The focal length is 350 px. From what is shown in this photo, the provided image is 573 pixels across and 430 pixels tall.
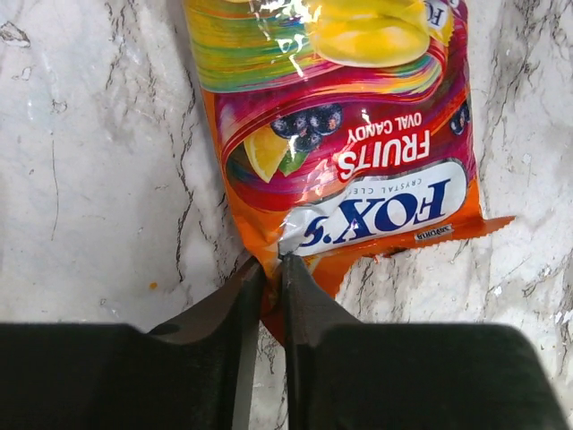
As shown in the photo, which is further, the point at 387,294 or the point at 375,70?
the point at 387,294

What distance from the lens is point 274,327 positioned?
0.137m

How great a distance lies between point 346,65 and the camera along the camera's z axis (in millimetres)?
119

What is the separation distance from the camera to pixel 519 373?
30mm

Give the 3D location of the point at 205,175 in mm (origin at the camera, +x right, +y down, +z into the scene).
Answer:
(-34, -18, 143)

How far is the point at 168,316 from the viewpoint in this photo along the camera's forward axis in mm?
145

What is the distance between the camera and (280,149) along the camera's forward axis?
119 millimetres

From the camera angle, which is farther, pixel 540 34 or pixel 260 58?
pixel 540 34

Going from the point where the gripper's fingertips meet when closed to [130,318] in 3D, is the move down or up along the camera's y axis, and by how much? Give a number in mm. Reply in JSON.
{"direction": "down", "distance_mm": 21}

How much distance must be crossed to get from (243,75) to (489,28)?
0.508ft

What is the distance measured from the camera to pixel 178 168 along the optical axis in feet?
0.457

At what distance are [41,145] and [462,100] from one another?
0.160 metres

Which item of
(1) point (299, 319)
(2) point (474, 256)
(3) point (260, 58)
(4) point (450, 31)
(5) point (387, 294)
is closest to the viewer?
(1) point (299, 319)

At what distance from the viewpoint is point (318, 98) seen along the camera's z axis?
11.8 cm

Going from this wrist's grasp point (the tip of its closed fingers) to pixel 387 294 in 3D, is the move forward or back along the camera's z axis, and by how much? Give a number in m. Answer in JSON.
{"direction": "forward", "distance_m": 0.036}

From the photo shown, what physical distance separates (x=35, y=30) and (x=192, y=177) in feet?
0.230

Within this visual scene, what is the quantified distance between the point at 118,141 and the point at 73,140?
0.015 meters

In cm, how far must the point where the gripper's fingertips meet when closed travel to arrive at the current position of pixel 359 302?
5.7

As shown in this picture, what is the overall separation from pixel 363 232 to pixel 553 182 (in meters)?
0.168

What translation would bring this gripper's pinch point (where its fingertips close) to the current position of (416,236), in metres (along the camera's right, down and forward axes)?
(0.062, -0.011, 0.001)

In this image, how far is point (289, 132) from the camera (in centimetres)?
11.8

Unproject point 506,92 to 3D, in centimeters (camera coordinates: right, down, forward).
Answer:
(12.5, -7.3, 20.0)

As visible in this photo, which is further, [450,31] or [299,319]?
[450,31]

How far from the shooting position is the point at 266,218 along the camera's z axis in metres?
0.125

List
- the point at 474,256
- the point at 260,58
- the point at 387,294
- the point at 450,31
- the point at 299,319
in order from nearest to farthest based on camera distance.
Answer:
the point at 299,319 < the point at 260,58 < the point at 450,31 < the point at 387,294 < the point at 474,256

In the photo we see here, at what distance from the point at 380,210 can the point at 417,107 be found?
0.136 ft

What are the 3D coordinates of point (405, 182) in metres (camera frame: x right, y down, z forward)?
(0.045, -0.015, 0.138)
